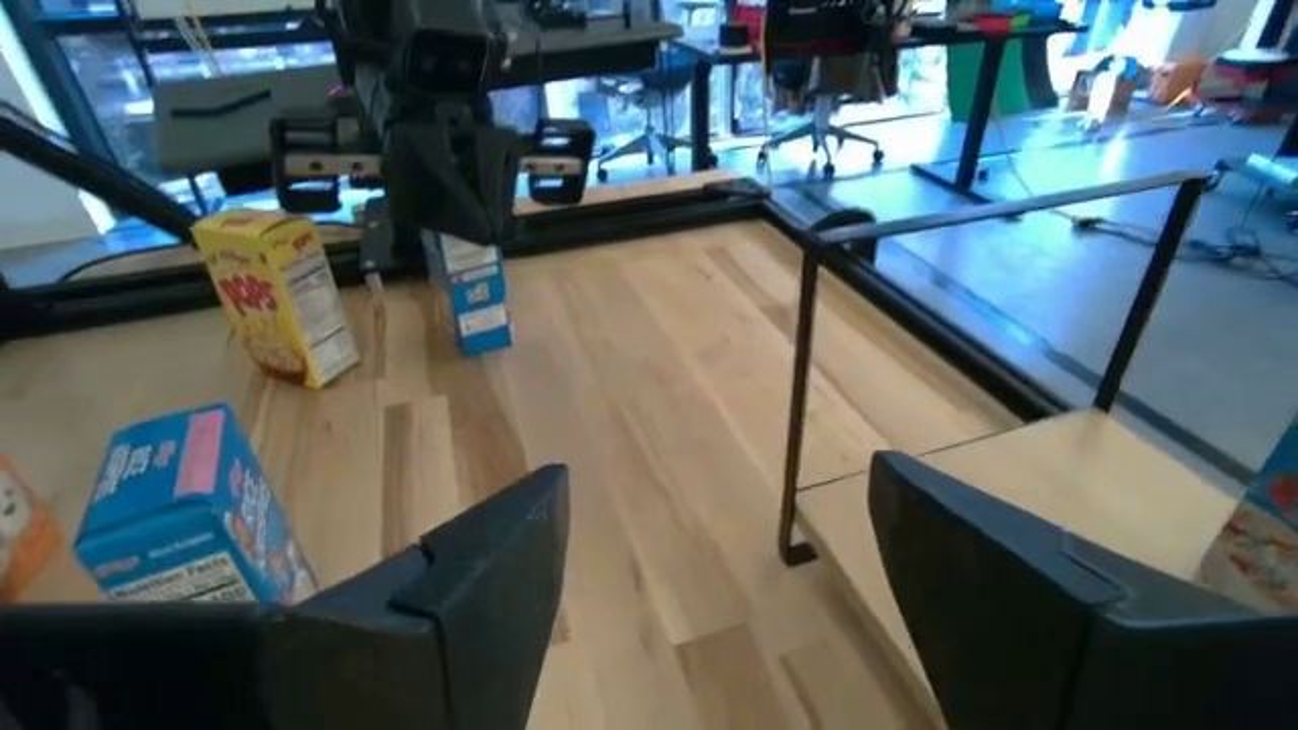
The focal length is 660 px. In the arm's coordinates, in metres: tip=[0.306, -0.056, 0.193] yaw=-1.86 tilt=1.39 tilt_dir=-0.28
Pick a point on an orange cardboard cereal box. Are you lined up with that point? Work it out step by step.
Orange cardboard cereal box: at (29, 528)
Where the gripper would land if lowered vertically: below the image
Offset right in the image ~ -0.361 m
Offset up in the image ~ 0.175 m
Image right, in the arm's axes = (cos(yaw), sin(yaw)) = (cos(-1.86), sin(-1.86)) = (-0.285, -0.958)
Image up, in the arm's axes = (-sin(yaw), cos(yaw)) = (0.958, -0.285)
Move = offset right * image right + offset up * image up = -0.361 * (-0.285, -0.958) + 0.175 * (0.958, -0.285) = (0.271, 0.296) m
New position = tip + move = (0.306, -0.056) + (0.271, 0.296) = (0.577, 0.240) m
Distance to move = sqrt(0.271**2 + 0.296**2) = 0.401 m
Lined up (within 0.02 m)? 0.401 >= 0.02, so no
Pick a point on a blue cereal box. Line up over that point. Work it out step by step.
Blue cereal box: at (183, 536)
Where the gripper would land if lowered vertically: below the image
Offset right in the image ~ -0.178 m
Offset up in the image ~ 0.079 m
Image right, in the arm's axes = (cos(yaw), sin(yaw)) = (cos(-1.86), sin(-1.86)) = (-0.285, -0.958)
Image up, in the arm's axes = (-sin(yaw), cos(yaw)) = (0.958, -0.285)
Move = offset right * image right + offset up * image up = -0.178 * (-0.285, -0.958) + 0.079 * (0.958, -0.285) = (0.126, 0.148) m
New position = tip + move = (0.306, -0.056) + (0.126, 0.148) = (0.432, 0.092) m
Distance to move = sqrt(0.126**2 + 0.148**2) = 0.194 m
Lined up already (within 0.02 m)? 0.194 >= 0.02, so no
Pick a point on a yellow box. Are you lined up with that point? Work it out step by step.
Yellow box: at (258, 244)
Where the gripper would land if lowered vertically: below the image
Offset right in the image ~ -0.280 m
Offset up in the image ~ 0.328 m
Image right, in the arm's axes = (cos(yaw), sin(yaw)) = (cos(-1.86), sin(-1.86)) = (-0.285, -0.958)
Image up, in the arm's axes = (-sin(yaw), cos(yaw)) = (0.958, -0.285)
Move = offset right * image right + offset up * image up = -0.280 * (-0.285, -0.958) + 0.328 * (0.958, -0.285) = (0.394, 0.175) m
New position = tip + move = (0.306, -0.056) + (0.394, 0.175) = (0.700, 0.119) m
Distance to move = sqrt(0.394**2 + 0.175**2) = 0.431 m
Lined up (within 0.02 m)? 0.431 >= 0.02, so no
